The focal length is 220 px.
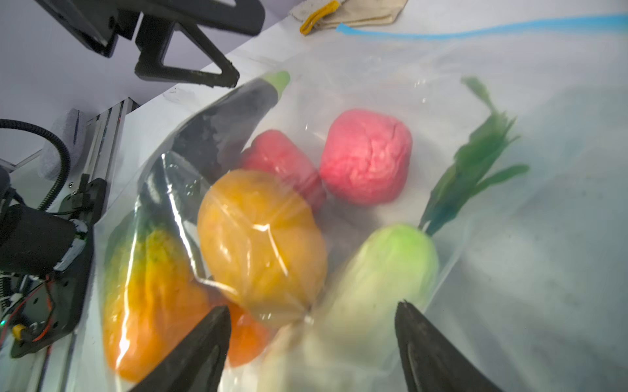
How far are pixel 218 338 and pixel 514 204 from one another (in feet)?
0.647

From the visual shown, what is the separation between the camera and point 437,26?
0.267m

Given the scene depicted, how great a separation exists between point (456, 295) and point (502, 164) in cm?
10.3

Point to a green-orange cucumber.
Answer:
(149, 298)

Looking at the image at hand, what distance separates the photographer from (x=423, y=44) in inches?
10.23

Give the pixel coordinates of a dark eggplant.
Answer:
(221,129)

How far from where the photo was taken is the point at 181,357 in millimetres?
66

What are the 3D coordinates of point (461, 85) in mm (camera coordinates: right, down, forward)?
(148, -95, 215)

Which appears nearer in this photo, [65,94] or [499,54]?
[499,54]

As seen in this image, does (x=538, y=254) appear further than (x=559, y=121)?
No

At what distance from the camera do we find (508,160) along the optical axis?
0.170 metres

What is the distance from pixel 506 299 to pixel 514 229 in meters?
0.044

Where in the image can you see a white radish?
(383, 271)

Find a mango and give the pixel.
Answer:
(262, 237)

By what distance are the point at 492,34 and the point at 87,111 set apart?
684mm

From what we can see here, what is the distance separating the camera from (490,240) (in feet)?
0.489

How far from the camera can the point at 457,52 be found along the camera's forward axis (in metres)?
0.238

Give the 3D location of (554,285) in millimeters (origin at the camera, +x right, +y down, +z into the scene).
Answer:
(143, 53, 129)

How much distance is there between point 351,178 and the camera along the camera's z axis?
0.144 meters

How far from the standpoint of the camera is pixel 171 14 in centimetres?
10.0

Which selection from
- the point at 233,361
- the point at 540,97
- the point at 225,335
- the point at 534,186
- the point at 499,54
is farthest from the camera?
the point at 499,54
